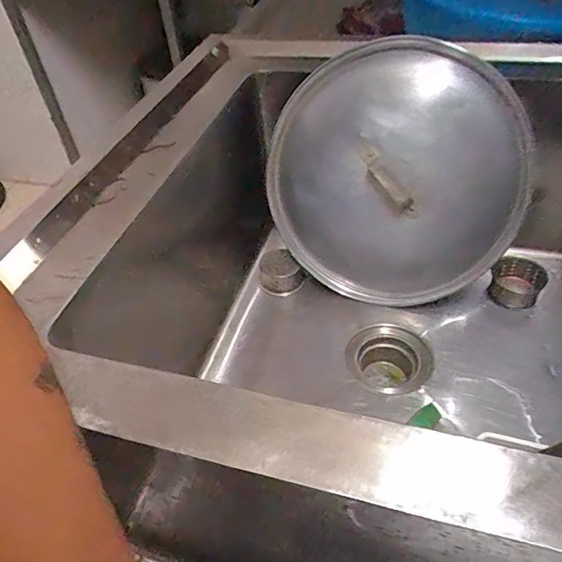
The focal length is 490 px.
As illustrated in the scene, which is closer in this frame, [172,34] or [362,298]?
[362,298]

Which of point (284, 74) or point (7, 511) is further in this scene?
point (284, 74)

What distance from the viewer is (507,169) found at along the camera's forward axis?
2.187 feet

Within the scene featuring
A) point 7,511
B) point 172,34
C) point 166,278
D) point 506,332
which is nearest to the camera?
point 7,511

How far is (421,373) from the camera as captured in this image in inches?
25.79

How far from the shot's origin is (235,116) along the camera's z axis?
0.695 meters

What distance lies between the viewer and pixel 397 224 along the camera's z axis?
25.77 inches

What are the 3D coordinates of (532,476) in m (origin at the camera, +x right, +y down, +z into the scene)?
(0.135, 0.105, 0.262)

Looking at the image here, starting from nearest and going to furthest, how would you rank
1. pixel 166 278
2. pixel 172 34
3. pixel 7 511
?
pixel 7 511 → pixel 166 278 → pixel 172 34

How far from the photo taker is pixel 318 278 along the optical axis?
29.01 inches

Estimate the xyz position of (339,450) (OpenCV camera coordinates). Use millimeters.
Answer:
(34, 99, 284)

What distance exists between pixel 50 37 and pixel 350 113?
127.3 centimetres

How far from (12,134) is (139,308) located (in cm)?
129.9

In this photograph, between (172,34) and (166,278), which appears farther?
(172,34)

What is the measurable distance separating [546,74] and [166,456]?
666mm

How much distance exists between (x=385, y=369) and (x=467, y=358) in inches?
4.33

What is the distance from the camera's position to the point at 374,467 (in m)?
0.274

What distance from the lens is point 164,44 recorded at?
1355 mm

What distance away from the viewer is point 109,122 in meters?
1.642

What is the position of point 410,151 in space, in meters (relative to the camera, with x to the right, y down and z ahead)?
(0.170, -0.170, 0.639)

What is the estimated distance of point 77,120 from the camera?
1655mm

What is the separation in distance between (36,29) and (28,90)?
0.695ft

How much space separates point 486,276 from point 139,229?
0.517m
